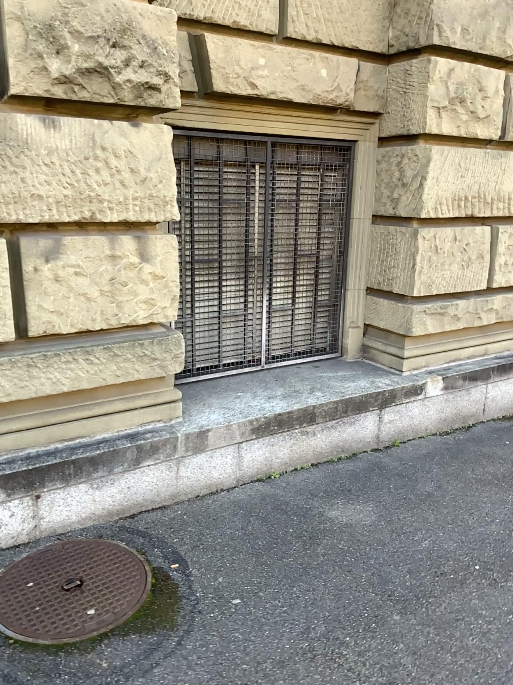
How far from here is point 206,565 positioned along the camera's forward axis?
8.62 ft

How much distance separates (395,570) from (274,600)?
0.60 m

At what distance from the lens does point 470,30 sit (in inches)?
145

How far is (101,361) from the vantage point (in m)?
2.78

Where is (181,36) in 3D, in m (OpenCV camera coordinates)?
(-0.40, -1.61, 3.05)

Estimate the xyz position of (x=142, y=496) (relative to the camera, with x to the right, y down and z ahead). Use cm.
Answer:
(-58, 78, 299)

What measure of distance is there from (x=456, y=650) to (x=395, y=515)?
0.92 meters

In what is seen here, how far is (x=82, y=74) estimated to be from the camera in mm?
2438

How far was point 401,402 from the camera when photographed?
3.93 metres

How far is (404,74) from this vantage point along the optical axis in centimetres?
371

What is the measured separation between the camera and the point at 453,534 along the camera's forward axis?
296 centimetres

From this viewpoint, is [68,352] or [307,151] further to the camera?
[307,151]

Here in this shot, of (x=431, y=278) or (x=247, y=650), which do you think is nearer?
(x=247, y=650)

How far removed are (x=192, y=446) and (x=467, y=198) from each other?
2460mm

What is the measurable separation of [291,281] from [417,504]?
1.70 meters

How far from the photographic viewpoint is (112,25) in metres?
2.49

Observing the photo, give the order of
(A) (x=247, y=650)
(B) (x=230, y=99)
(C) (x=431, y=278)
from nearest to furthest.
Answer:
(A) (x=247, y=650)
(B) (x=230, y=99)
(C) (x=431, y=278)

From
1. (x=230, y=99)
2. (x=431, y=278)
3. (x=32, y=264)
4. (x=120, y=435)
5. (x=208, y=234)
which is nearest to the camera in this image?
(x=32, y=264)

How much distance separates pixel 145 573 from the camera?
2503 millimetres

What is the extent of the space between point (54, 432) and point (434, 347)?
2.64 metres

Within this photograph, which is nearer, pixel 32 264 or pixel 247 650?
pixel 247 650

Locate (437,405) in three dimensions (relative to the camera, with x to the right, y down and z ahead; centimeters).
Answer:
(124, 43, 403)

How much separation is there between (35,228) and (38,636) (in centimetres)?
163
